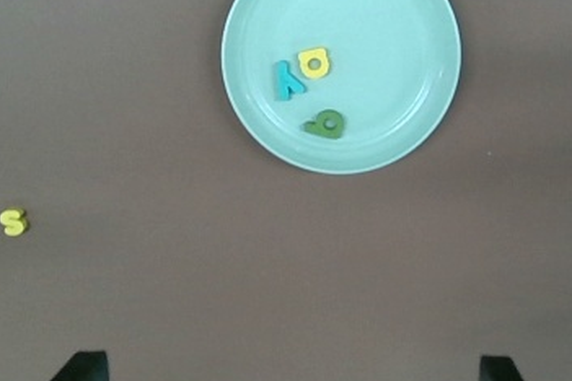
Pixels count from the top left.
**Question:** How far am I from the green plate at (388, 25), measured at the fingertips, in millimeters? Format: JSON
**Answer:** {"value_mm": 407}

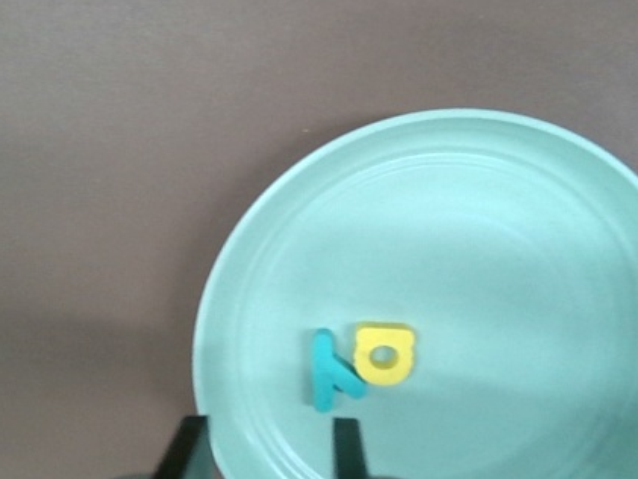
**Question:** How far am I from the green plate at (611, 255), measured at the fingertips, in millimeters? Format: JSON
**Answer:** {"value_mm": 157}

